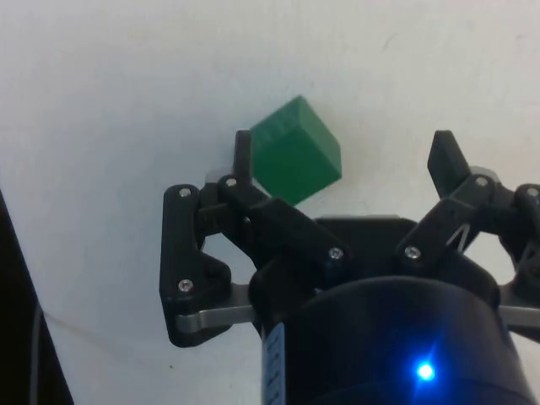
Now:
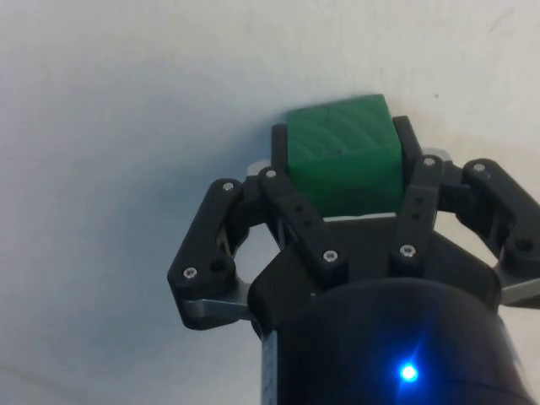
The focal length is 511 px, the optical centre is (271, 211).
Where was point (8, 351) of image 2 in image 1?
[68, 319]
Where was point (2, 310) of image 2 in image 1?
[63, 284]
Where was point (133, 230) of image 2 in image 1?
[152, 214]
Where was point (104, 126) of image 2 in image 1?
[124, 136]
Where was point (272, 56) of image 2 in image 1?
[233, 76]
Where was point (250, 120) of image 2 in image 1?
[225, 123]
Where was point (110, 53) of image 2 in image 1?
[123, 84]
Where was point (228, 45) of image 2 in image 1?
[202, 71]
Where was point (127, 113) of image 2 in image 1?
[139, 125]
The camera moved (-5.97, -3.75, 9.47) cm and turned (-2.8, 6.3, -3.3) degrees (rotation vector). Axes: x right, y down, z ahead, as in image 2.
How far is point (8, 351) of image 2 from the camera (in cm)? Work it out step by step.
In image 1: (68, 319)
Lens distortion: small
Without the rotation = (68, 319) rotated by (2.8, -6.3, 3.3) degrees = (-4, 284)
Shift in y = 284 - 351 = -67 px
Pixels from centre = 284 - 211 = 73 px
Depth = (focal length * move down - pixels from centre * move ahead) / shift = (511 * (-3.75) - 73 * 9.47) / (-67) = (-1916.25 - 691.31) / (-67) = -2607.56 / (-67) = 38.9 cm
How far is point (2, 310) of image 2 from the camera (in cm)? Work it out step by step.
In image 1: (63, 284)
Lens distortion: small
Without the rotation = (63, 284) rotated by (2.8, -6.3, 3.3) degrees = (-8, 248)
Shift in y = 248 - 310 = -62 px
Pixels from centre = 248 - 211 = 37 px
Depth = (focal length * move down - pixels from centre * move ahead) / shift = (511 * (-3.75) - 37 * 9.47) / (-62) = (-1916.25 - 350.39) / (-62) = -2266.64 / (-62) = 36.6 cm
